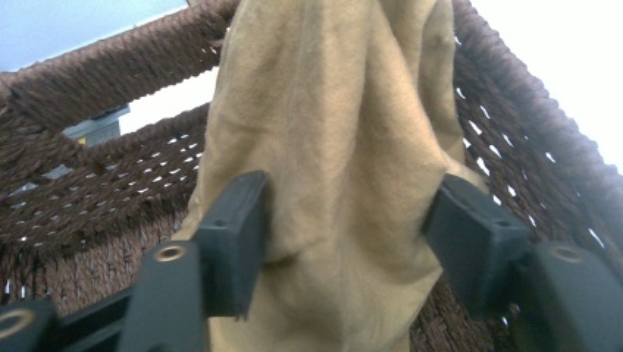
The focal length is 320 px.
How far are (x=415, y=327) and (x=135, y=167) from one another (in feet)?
0.58

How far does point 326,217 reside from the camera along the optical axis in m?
0.07

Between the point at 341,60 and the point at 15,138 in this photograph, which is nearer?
the point at 341,60

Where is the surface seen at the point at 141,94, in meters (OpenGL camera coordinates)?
(-0.075, 0.036, -0.141)

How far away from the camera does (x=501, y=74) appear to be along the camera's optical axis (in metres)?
0.10

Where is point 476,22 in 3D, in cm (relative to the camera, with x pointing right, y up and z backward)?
(5.6, 5.3, -10.8)

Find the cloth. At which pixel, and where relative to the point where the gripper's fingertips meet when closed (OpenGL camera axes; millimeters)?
[338, 132], offset (-4, 17, 44)

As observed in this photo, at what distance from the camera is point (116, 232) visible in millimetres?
213

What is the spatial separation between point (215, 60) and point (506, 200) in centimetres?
13.4

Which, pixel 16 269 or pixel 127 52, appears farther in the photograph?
pixel 16 269

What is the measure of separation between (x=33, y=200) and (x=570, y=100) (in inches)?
13.59

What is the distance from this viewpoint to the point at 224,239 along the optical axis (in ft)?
0.22

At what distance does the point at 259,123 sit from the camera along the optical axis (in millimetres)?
90

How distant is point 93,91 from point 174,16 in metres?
0.04

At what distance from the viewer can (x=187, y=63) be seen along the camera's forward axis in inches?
5.39

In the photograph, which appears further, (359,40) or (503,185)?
(503,185)

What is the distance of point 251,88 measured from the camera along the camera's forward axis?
85 mm

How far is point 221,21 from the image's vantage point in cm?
12.8
